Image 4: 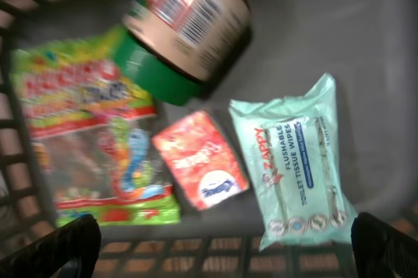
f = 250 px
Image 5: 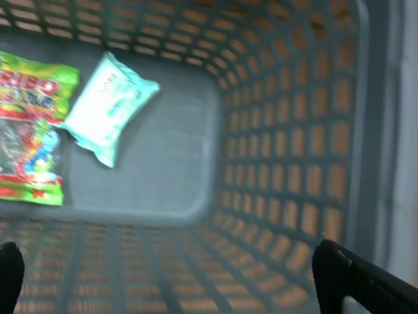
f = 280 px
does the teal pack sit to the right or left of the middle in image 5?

left

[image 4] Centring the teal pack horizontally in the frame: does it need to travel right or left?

left

